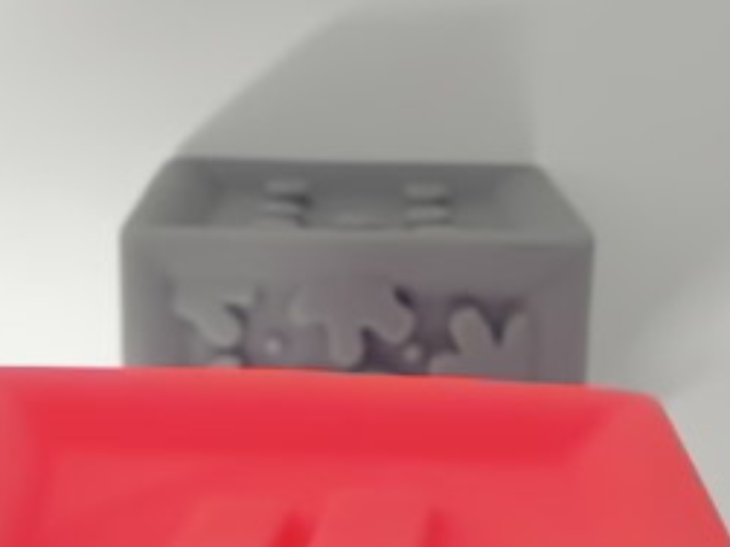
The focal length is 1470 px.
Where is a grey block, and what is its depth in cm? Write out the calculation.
Location: (263, 263)
Opposite edges: (122, 257), (590, 275)
Size in pixels = √((590 - 122)² + (275 - 257)²) = 468 px
True size ≈ 5.4 cm
Depth = focal length × true size / size in pixels = 1470 × 5.4 / 468 = 17.0 cm
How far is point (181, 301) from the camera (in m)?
0.172
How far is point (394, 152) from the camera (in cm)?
21.7
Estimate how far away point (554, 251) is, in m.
0.169
